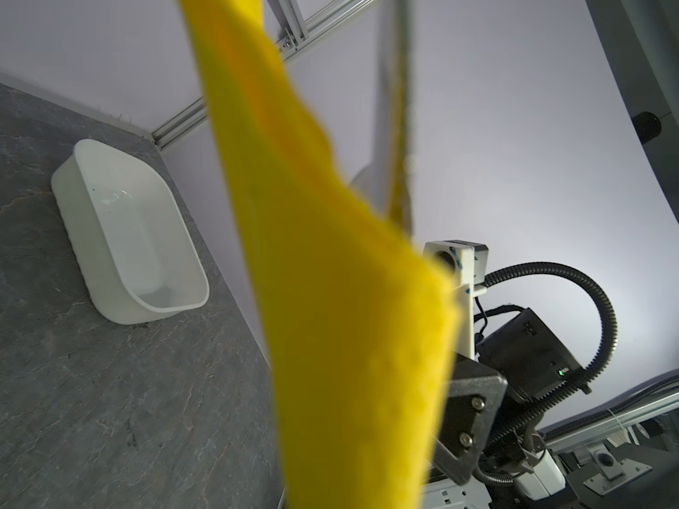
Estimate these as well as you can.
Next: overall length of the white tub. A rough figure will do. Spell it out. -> Two hundred forty-four millimetres.
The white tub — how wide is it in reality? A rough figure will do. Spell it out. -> One hundred sixty-six millimetres.
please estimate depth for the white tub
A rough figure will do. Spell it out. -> Three hundred sixty millimetres.
